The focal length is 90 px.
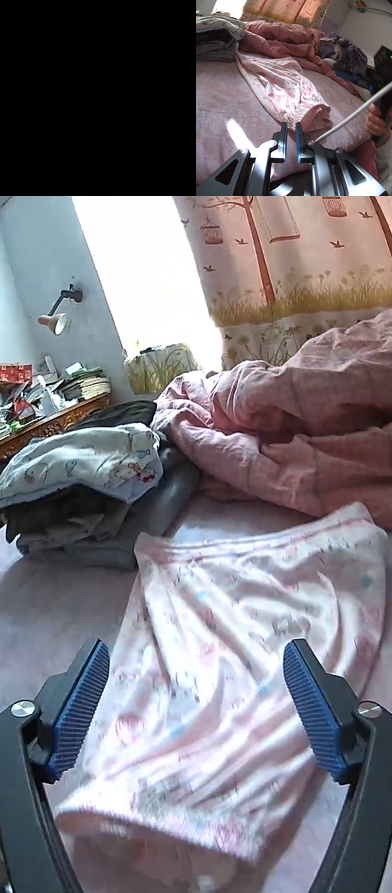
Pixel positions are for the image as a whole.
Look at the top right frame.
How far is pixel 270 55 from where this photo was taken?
0.45 meters

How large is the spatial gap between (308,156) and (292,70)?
13.93 inches

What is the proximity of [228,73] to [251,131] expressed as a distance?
199 mm

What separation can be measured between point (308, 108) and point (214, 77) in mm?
247

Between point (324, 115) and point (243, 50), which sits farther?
point (243, 50)

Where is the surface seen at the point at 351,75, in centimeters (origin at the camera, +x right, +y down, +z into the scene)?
(15.3, -5.9, 20.6)

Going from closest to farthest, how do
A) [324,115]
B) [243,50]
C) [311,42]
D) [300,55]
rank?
[324,115], [243,50], [300,55], [311,42]

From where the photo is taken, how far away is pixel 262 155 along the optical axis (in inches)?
2.36

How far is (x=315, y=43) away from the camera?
2.294 feet

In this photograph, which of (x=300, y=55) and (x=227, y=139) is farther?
(x=300, y=55)

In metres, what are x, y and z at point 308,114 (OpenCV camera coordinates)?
(0.024, 0.027, 0.152)

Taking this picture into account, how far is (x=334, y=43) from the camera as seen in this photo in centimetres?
57.7

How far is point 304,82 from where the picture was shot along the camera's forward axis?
0.967ft

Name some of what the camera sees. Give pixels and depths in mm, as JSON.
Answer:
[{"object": "crumpled pink quilt", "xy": [287, 37], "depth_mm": 477}]

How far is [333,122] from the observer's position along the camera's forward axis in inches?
9.26

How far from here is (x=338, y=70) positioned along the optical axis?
0.22m

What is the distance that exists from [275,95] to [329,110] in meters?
0.13

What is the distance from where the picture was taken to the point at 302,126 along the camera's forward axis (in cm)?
15.0
